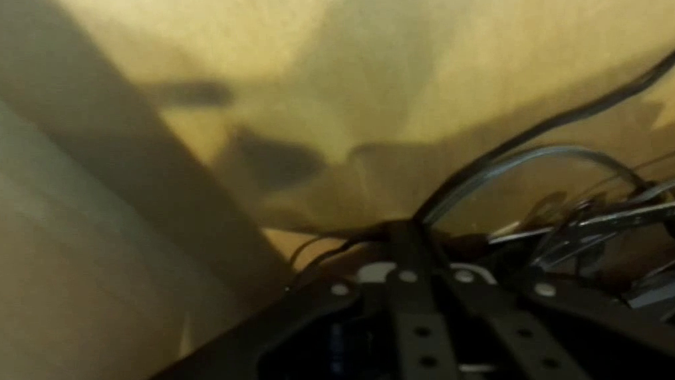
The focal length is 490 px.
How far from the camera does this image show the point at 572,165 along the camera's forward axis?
170 mm

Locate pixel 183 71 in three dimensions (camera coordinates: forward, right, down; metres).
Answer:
(0.104, -0.033, -0.026)

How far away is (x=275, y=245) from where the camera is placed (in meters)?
0.165

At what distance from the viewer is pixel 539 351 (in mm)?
91

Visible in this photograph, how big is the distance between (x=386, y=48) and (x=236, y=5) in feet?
0.118

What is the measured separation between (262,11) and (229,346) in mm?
68

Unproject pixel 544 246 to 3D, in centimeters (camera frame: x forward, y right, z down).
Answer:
(18.5, 7.7, 2.1)

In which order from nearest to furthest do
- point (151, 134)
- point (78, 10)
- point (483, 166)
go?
point (78, 10)
point (151, 134)
point (483, 166)

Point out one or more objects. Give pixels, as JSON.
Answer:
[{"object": "wooden side wall", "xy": [19, 241]}, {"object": "dark cable", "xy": [578, 114]}]

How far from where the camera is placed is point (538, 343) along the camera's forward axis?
0.094m

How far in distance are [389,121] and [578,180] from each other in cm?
8.6

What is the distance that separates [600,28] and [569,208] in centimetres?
8.4

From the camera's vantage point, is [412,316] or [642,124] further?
[642,124]

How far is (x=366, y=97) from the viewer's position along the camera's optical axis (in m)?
0.124

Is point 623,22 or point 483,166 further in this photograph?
point 483,166

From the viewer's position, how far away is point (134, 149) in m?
0.117

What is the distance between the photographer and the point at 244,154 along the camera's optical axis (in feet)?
0.421

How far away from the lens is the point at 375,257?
0.579 feet
